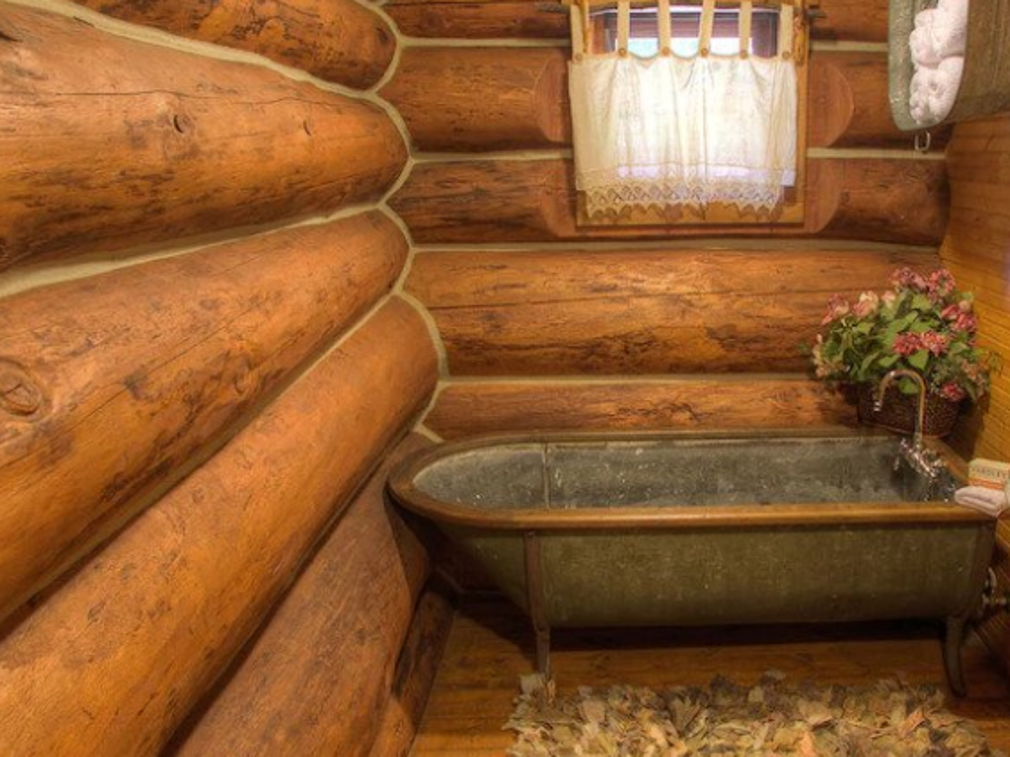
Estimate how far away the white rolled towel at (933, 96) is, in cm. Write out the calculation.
Endpoints: (946, 58), (931, 127)
True span ≈ 20.6 cm
Span in the image = √((946 − 931)² + (127 − 58)²) = 71 px
Focal length ≈ 840 px
Distance = focal length × true span / span in the image = 840 × 20.6 / 71 = 243.7 cm
